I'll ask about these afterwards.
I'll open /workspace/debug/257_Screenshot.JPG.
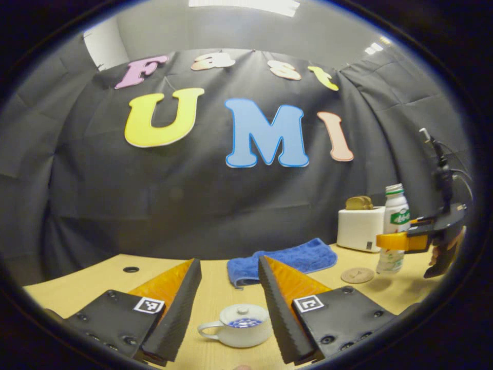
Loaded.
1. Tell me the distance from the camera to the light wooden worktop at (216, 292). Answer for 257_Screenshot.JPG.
31.9 cm
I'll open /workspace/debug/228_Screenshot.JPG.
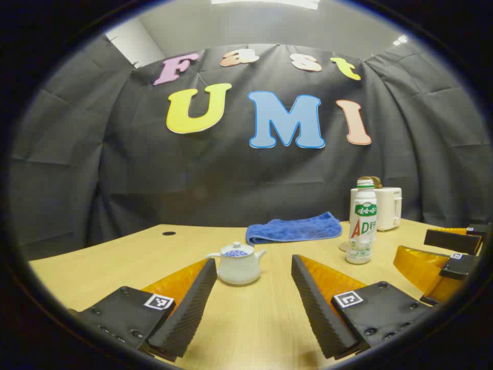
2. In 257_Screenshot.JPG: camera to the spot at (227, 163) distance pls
57.2 cm
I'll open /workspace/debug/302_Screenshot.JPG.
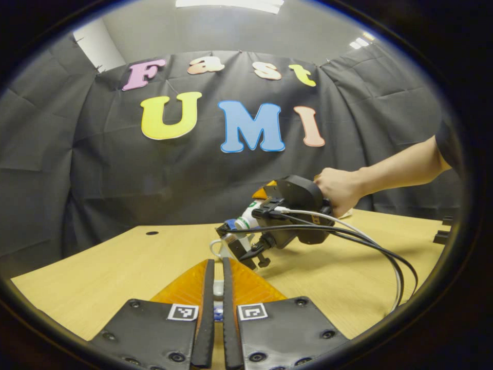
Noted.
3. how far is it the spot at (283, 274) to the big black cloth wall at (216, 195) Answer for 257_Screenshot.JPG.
47.9 cm
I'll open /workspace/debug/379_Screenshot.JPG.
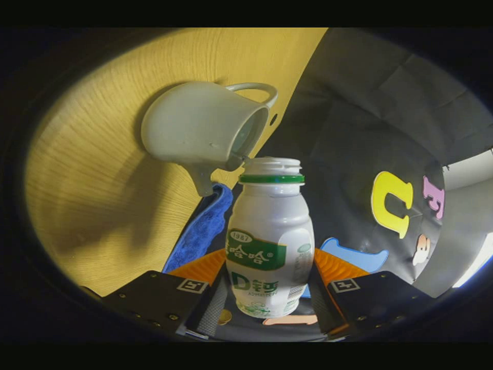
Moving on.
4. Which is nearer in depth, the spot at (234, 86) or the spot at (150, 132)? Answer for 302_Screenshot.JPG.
the spot at (150, 132)
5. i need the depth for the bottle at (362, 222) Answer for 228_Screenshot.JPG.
26.2 cm
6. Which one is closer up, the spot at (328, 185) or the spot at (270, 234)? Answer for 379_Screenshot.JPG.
the spot at (270, 234)
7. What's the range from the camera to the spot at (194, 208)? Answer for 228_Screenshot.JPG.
72.5 cm
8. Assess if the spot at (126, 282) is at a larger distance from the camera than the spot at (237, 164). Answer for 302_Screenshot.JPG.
no
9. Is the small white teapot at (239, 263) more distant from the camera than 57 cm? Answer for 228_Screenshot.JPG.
no
